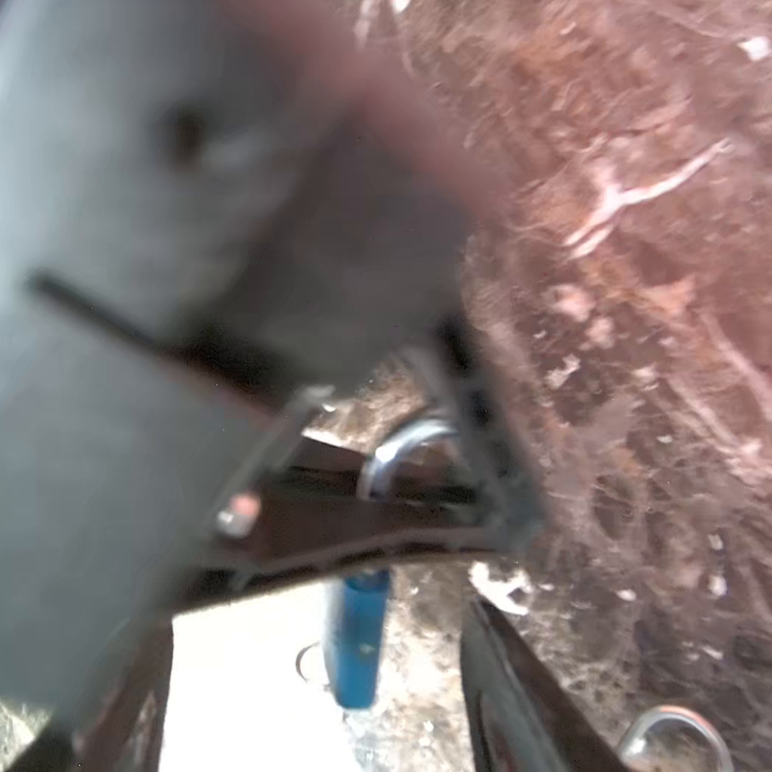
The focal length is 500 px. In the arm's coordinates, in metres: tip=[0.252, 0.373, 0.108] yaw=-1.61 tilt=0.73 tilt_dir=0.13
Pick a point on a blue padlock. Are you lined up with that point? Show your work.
Blue padlock: pixel (360, 690)
Spot straight below the gripper: (345, 557)
Error right in the image ≈ 0.009 m
Error up in the image ≈ -0.018 m
Image right, in the arm's axes = (cos(yaw), sin(yaw)) = (cos(-1.61), sin(-1.61)) = (-0.039, -0.999)
Image up, in the arm's axes = (-sin(yaw), cos(yaw)) = (0.999, -0.039)
Move = error right · image right + error up · image up = 0.009 · (-0.039, -0.999) + (-0.018) · (0.999, -0.039) = (-0.018, -0.008) m
Target = tip + move = (0.252, 0.373) + (-0.018, -0.008) = (0.234, 0.365) m
Length of the move = √((-0.018)² + (-0.008)²) = 0.01970 m
Lined up (within 0.02 m)? 0.01970 < 0.02, so yes
